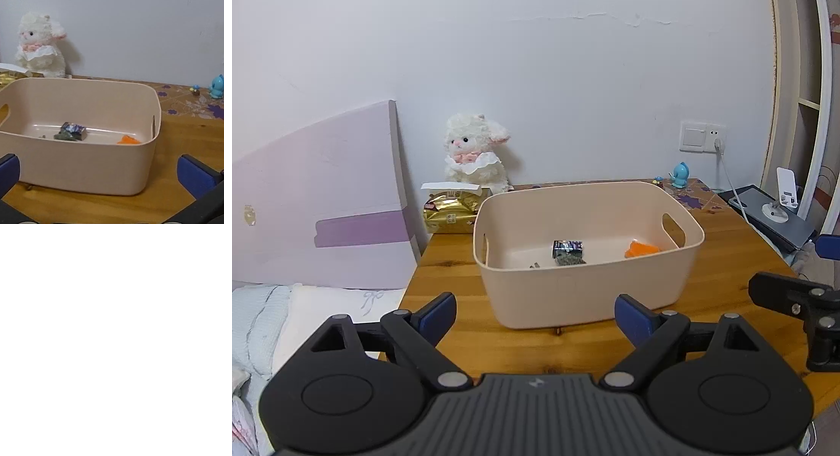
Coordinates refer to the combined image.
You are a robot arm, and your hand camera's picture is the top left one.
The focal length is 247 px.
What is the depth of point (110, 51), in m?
0.78
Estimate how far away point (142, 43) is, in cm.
74.1
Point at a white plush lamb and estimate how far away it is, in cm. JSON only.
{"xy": [41, 49], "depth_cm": 68.5}
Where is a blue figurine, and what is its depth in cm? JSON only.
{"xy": [216, 87], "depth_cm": 67.3}
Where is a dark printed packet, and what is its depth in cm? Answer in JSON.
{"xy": [74, 128], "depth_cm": 50.4}
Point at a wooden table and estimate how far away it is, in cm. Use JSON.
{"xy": [209, 148], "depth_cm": 48.1}
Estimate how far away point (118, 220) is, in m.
0.34
